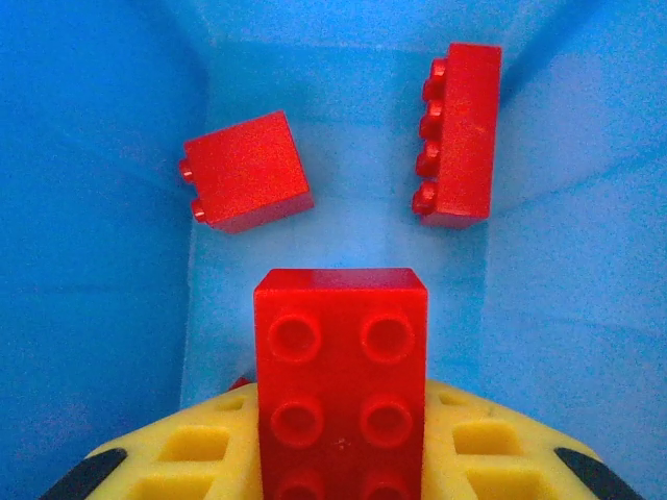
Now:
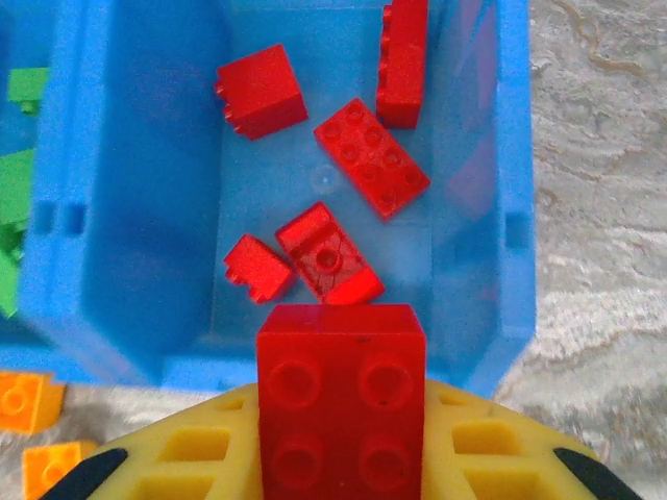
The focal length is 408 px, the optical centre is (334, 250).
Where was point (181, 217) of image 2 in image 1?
[121, 394]
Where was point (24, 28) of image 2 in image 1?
out of view
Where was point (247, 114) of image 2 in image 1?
[228, 215]
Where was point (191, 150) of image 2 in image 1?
[138, 279]
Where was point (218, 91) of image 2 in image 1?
[184, 174]
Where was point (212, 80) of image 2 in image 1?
[174, 157]
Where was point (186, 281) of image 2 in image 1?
hidden
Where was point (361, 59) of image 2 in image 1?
[390, 124]
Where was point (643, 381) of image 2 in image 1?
out of view
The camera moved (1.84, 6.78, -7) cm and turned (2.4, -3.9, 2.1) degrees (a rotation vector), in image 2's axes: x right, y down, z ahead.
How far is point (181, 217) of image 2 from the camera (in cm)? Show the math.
Match in image 1: (121, 394)
Lens distortion: small
With the camera's turn undone = (121, 394) rotated by (-2.4, 3.9, -2.1) degrees = (158, 416)
Shift in y = 416 - 217 = 199 px
Pixels from centre = 416 - 250 = 166 px
Depth = (focal length · move down - pixels from centre · move ahead) / shift = (408 · 6.78 - 166 · (-7)) / 199 = (2766.24 - (-1162)) / 199 = 3928.24 / 199 = 19.7 cm
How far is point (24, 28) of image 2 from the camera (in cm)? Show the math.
Match in image 1: out of view, so can't triangulate
Depth by eye ≈ 26.7 cm
